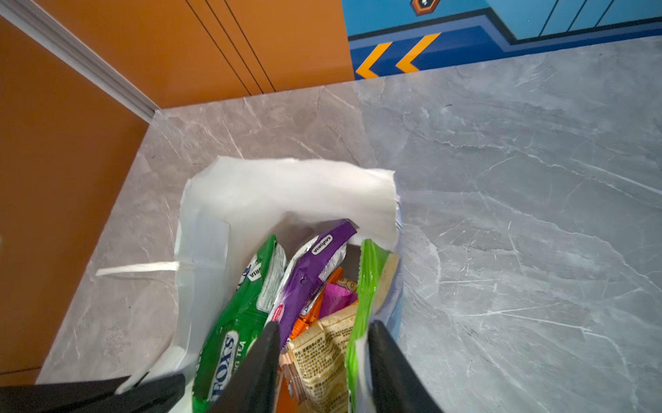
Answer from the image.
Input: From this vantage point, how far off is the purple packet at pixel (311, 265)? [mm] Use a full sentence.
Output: From the lens, the purple packet at pixel (311, 265) is about 217 mm away.
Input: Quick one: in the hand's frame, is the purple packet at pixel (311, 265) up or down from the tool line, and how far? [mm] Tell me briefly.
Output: Move the gripper 62 mm down.
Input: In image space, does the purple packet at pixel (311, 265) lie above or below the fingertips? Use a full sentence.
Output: The purple packet at pixel (311, 265) appears above the fingertips in the image.
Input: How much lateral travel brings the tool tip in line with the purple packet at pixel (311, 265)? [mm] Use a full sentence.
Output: The TCP must translate sideways to align with the purple packet at pixel (311, 265), by 9 mm to the left.
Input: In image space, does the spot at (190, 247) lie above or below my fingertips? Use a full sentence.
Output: The spot at (190, 247) appears above the fingertips in the photo.
